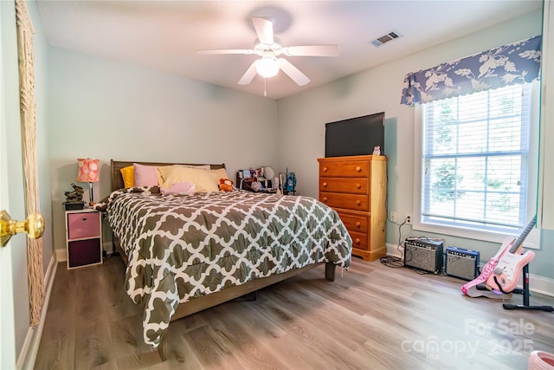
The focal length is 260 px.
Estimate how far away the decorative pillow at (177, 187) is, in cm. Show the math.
Endpoints: (161, 188), (194, 188)
Physical size ≈ 38.3 cm
Size in the image = 194 - 161 = 33 px
Distance = focal length * physical size / size in the image = 260 * 38.3 / 33 = 301.8 cm
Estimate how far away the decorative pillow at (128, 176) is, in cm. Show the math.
Endpoints: (127, 166), (127, 188)
Physical size ≈ 27.4 cm
Size in the image = 188 - 166 = 22 px
Distance = focal length * physical size / size in the image = 260 * 27.4 / 22 = 323.8 cm
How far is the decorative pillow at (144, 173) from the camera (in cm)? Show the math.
Endpoints: (134, 175), (157, 175)
Physical size ≈ 29.3 cm
Size in the image = 157 - 134 = 23 px
Distance = focal length * physical size / size in the image = 260 * 29.3 / 23 = 331.2 cm
